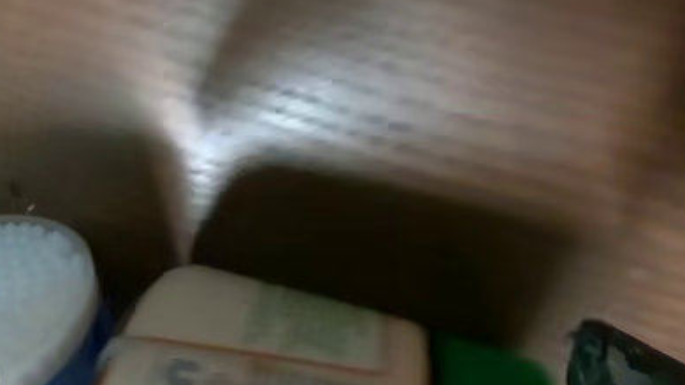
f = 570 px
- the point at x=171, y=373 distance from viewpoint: 9.8 cm
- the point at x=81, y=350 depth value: 11.5 cm
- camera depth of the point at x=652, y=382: 8.1 cm
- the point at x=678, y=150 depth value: 11.1 cm
